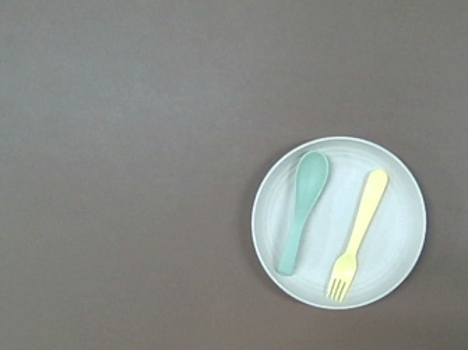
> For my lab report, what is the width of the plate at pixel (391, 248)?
The plate at pixel (391, 248): about 20.4 centimeters.
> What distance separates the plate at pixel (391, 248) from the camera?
Somewhere near 64.2 centimeters.
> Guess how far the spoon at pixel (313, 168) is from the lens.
Around 62.4 centimeters.
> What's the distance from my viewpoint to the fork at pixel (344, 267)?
Its depth is about 64.4 centimeters.
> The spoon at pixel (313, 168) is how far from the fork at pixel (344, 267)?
It's about 12.2 centimeters.
